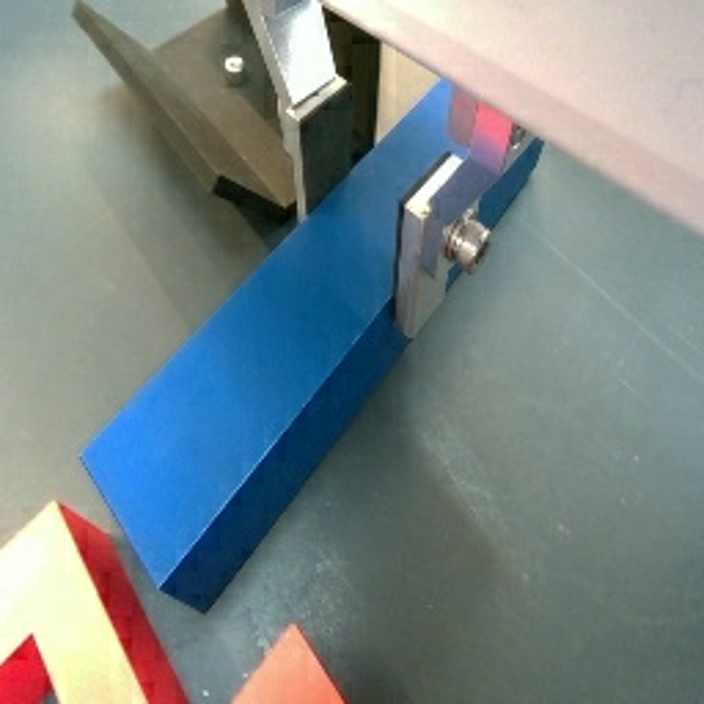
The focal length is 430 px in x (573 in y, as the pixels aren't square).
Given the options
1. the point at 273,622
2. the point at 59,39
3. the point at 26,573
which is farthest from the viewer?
the point at 59,39

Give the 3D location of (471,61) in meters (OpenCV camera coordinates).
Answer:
(0.018, -0.030, 0.059)

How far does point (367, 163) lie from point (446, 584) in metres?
0.109

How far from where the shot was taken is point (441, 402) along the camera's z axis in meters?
0.160

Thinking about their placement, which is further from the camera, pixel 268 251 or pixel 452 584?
pixel 268 251

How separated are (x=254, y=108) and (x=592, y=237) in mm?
166

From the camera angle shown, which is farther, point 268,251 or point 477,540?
point 268,251

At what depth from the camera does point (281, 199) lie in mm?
190

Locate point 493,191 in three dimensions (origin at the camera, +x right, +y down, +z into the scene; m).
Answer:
(0.059, -0.047, 0.167)

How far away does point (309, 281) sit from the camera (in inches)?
5.16

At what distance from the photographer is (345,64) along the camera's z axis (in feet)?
0.624

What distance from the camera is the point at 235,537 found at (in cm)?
12.0

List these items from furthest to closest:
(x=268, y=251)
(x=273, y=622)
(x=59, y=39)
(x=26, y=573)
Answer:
1. (x=59, y=39)
2. (x=268, y=251)
3. (x=273, y=622)
4. (x=26, y=573)

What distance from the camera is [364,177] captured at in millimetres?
149

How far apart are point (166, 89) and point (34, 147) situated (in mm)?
78

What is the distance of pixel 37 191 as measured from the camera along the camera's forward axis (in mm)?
202

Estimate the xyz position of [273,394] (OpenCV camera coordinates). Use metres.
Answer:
(-0.019, 0.009, 0.116)

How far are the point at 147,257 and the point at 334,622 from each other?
13.7 centimetres

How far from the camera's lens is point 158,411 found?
0.115 meters

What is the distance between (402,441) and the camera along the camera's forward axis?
0.154 m

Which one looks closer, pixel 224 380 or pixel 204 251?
pixel 224 380

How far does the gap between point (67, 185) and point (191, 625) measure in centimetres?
16.6

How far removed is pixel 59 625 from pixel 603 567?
0.157 meters
